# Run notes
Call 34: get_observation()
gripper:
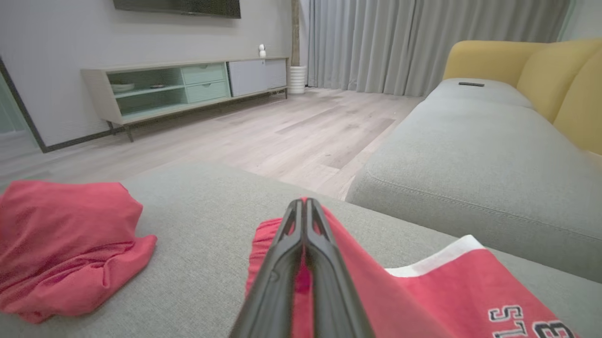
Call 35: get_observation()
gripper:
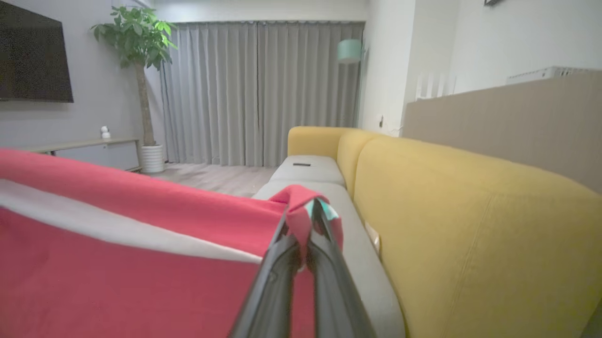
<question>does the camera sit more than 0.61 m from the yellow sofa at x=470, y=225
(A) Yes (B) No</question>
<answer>B</answer>
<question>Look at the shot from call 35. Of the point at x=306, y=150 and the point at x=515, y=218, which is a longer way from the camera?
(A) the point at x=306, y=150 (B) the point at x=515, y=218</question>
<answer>A</answer>
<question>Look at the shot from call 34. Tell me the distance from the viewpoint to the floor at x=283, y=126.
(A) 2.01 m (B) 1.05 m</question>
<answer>A</answer>
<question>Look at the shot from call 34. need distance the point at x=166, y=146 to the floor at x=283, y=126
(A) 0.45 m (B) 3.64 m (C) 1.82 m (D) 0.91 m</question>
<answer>D</answer>
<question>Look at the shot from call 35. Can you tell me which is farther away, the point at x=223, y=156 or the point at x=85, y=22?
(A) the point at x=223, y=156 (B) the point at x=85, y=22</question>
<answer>A</answer>
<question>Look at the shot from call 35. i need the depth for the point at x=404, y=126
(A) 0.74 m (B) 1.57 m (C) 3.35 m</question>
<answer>B</answer>
